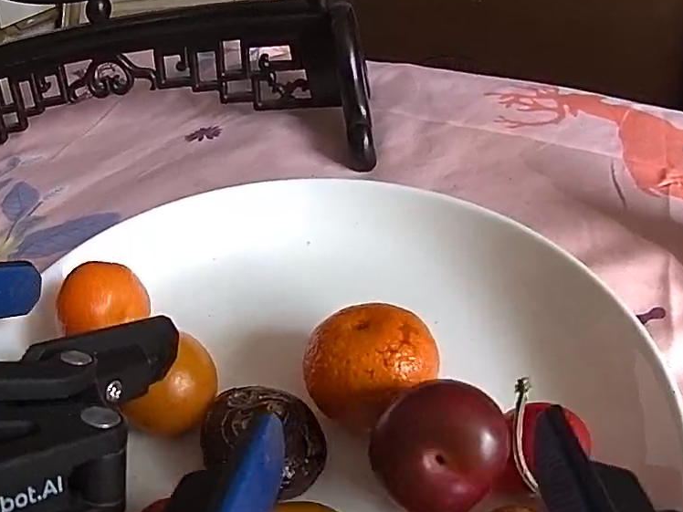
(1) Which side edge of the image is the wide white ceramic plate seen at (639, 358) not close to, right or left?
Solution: Left.
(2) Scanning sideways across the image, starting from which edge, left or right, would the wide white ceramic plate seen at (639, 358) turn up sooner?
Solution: Right.
